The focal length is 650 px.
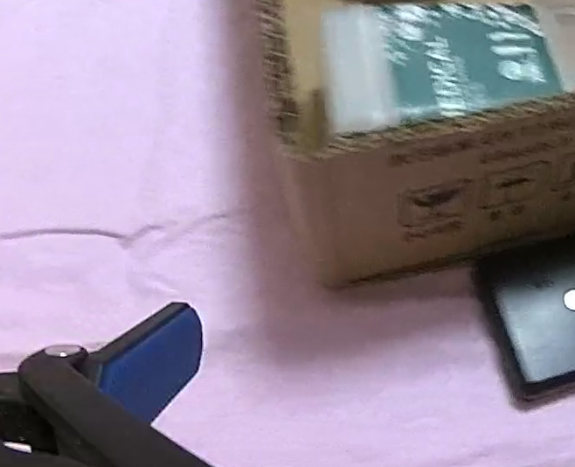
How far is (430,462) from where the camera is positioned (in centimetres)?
18.5

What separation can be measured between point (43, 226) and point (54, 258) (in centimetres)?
1.6

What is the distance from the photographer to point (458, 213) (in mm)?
188

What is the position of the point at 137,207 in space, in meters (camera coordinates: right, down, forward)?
(-0.058, -0.009, 0.245)

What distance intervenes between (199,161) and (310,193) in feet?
0.314

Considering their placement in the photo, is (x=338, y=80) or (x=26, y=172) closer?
(x=338, y=80)

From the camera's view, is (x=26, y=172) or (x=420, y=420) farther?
(x=26, y=172)

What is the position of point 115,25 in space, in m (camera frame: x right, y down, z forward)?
(-0.087, -0.098, 0.301)

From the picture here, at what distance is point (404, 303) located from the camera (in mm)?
212

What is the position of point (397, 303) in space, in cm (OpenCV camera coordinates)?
(3.6, 2.3, 21.3)

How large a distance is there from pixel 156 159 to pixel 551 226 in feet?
0.497

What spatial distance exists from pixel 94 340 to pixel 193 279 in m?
0.042

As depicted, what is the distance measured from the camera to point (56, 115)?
0.275 meters

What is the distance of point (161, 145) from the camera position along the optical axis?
25.8 cm

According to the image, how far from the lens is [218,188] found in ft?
0.802

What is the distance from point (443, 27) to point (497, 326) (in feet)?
0.323

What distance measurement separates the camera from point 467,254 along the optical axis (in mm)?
211

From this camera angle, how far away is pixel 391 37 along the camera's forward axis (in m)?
0.197

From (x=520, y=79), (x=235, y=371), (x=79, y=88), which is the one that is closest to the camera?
(x=520, y=79)

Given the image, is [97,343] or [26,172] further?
[26,172]

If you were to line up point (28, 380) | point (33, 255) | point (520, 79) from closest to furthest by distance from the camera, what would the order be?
point (28, 380) < point (520, 79) < point (33, 255)

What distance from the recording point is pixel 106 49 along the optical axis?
293mm

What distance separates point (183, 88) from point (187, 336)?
0.162 metres
